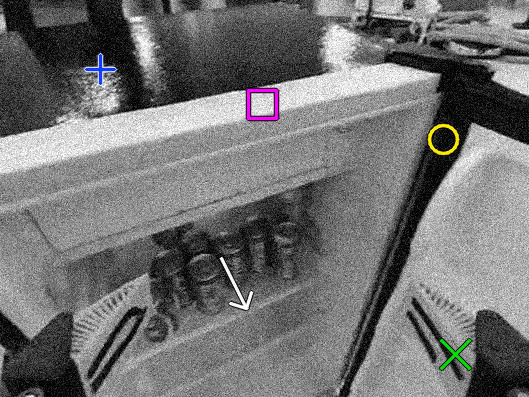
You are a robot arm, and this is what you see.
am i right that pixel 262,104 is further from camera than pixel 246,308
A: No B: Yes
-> A
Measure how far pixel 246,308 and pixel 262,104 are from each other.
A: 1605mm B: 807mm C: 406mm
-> C
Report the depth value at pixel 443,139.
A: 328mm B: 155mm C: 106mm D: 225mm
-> A
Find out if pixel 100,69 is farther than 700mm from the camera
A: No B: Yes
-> A
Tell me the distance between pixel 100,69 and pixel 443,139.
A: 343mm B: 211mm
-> A
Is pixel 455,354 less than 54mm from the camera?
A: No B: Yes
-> A
